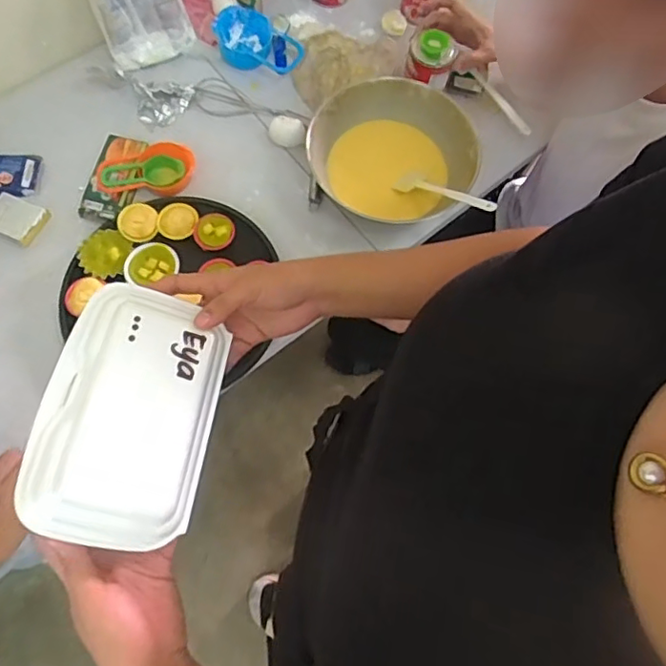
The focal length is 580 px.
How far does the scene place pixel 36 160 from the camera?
79.2 cm

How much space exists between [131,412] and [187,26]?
0.673 m

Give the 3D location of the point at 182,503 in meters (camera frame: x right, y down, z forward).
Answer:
(-0.105, 0.116, 0.423)

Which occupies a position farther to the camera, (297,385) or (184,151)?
(297,385)

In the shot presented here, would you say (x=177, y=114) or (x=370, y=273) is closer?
(x=370, y=273)

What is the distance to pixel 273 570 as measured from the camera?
1314 mm

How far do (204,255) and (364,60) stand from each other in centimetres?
40.0

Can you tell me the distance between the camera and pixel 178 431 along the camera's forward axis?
16.92 inches

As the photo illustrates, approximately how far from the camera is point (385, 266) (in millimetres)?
496

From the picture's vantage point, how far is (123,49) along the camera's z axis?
0.811 meters

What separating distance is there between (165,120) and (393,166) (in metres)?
0.346

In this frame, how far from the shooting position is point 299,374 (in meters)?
1.368

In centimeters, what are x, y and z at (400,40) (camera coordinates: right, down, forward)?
(10.7, -46.8, 87.6)

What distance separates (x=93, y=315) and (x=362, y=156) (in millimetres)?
493

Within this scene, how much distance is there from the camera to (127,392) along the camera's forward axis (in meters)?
0.419

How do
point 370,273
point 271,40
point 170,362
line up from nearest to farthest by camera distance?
point 170,362 → point 370,273 → point 271,40

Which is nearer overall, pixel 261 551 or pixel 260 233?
pixel 260 233

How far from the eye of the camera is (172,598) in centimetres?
45.4

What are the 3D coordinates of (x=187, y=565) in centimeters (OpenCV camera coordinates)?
(-31.0, 48.2, 130.4)

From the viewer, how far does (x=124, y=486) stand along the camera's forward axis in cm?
40.4

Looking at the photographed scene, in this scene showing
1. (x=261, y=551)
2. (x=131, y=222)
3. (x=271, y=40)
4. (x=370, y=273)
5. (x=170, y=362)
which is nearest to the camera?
(x=170, y=362)

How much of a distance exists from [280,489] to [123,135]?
819 millimetres

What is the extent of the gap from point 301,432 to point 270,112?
692 millimetres
